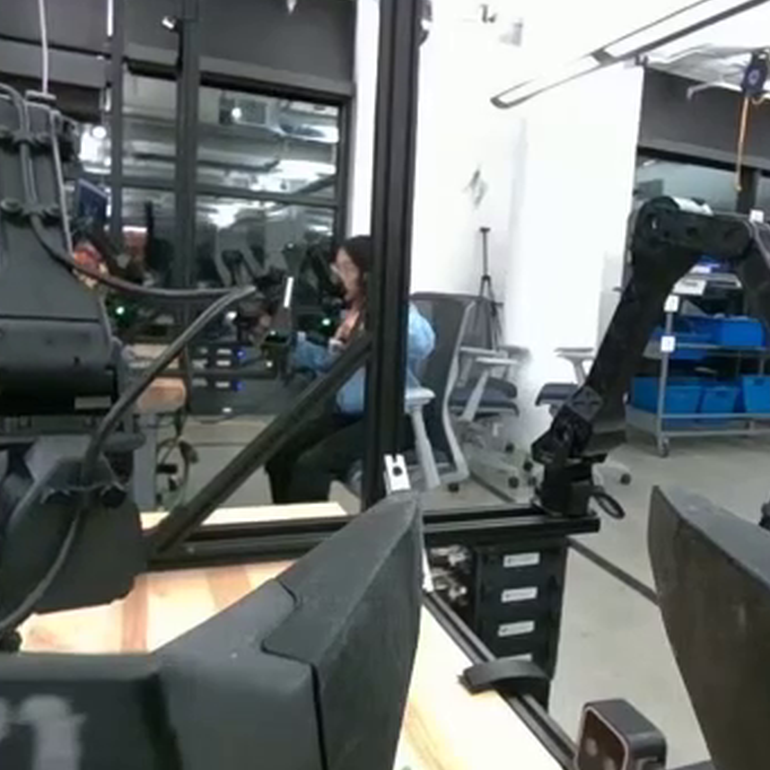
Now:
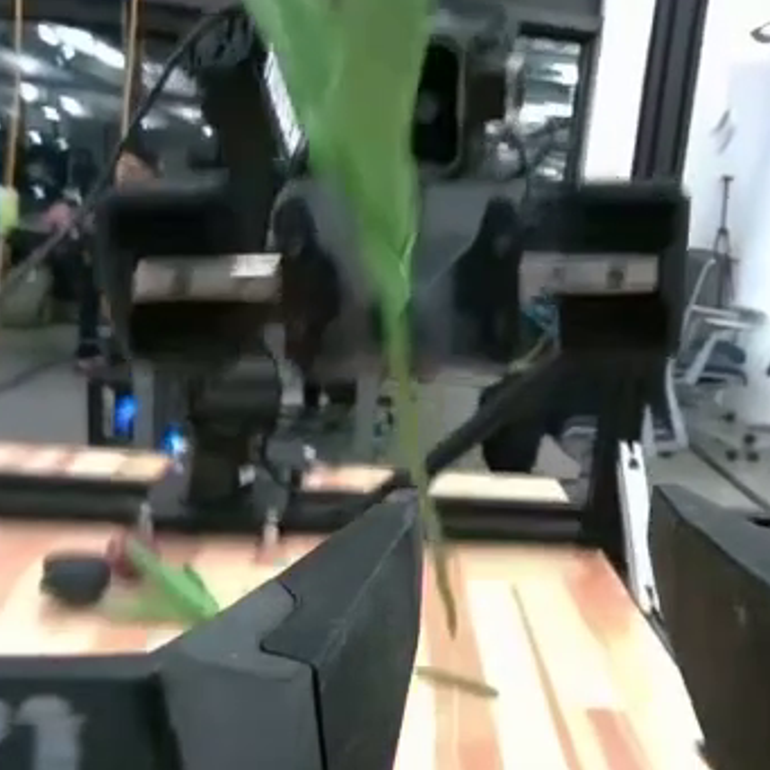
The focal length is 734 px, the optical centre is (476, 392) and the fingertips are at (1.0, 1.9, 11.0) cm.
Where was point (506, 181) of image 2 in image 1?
[274, 238]
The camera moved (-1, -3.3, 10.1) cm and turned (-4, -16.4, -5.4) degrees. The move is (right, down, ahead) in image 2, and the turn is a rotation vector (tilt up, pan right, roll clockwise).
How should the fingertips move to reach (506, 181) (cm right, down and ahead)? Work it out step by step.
Same point in image 1: (274, 238)
Lens distortion: too large to triangulate
Depth by eye ≈ 23.2 cm
Right of the camera = (x - centre x) * depth / focal length = (506 - 476) * 23.2 / 734 = 0.9 cm
Down from the camera = (y - centre y) * depth / focal length = (181 - 392) * 23.2 / 734 = -6.7 cm
Offset = (right, down, depth) - fingertips = (0.9, -6.7, 23.2) - (1.0, 1.9, 11.0) = (-0.1, -8.6, 12.2) cm
Is that point where the fingertips would close? no
